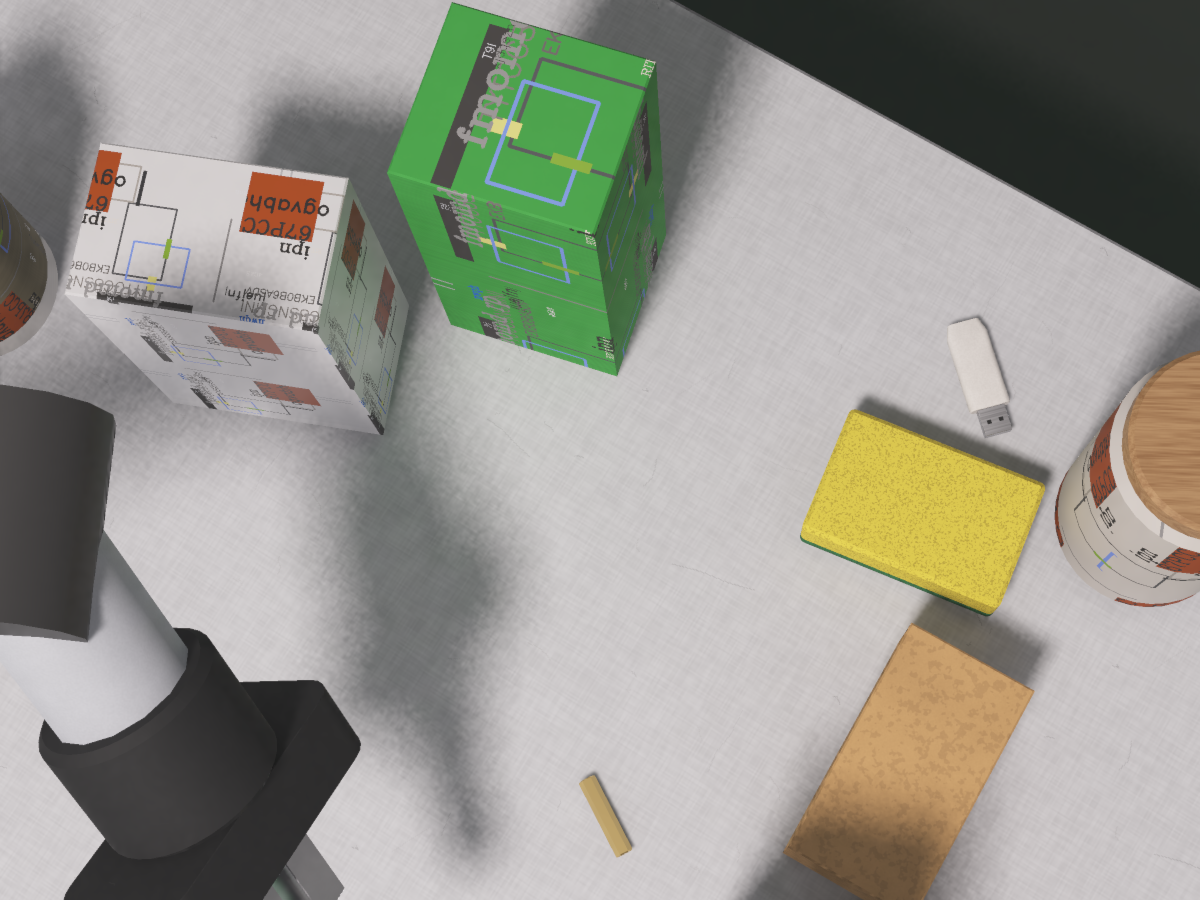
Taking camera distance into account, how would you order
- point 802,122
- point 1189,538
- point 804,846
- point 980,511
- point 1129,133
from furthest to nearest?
point 1129,133, point 802,122, point 980,511, point 804,846, point 1189,538

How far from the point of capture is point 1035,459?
87.2cm

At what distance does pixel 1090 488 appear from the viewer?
781mm

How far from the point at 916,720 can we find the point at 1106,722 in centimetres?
10.2

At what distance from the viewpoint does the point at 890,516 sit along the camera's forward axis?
84.2cm

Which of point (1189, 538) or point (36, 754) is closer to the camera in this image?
point (1189, 538)

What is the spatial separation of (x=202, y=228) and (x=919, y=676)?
326 millimetres

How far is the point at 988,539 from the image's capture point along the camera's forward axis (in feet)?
2.75

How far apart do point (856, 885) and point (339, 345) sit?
288mm

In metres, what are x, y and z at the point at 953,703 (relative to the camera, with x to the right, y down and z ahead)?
(0.139, 0.099, 0.794)

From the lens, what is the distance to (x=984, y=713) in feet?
2.60

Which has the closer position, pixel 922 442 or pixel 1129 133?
pixel 922 442

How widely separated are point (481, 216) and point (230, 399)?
0.630 feet

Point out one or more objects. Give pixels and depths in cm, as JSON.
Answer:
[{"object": "box", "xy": [909, 770], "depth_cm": 78.9}]

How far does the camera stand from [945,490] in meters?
0.84

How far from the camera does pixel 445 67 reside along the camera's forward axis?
0.73 m

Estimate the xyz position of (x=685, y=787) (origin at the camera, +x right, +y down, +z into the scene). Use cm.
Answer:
(3.6, 14.1, 84.8)

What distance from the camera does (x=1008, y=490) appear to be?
84.2 cm
